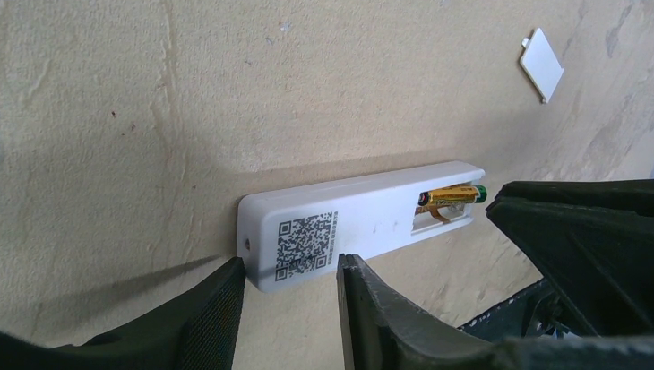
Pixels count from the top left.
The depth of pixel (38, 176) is 0.106m.
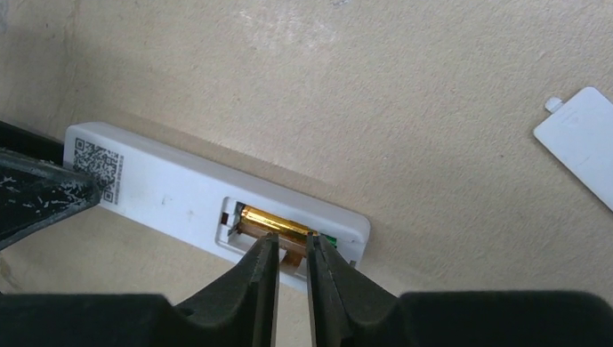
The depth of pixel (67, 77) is 0.199m.
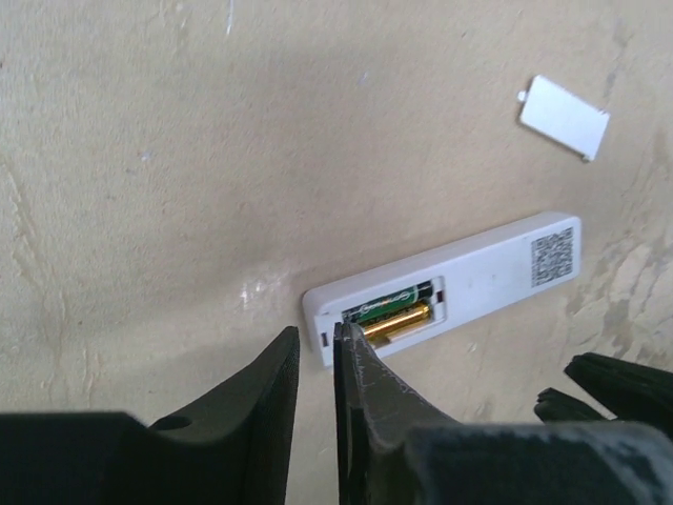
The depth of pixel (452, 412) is 0.257m.
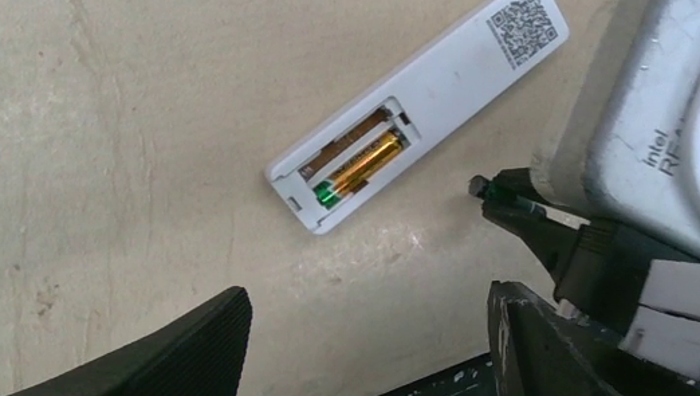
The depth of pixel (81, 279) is 0.239m.
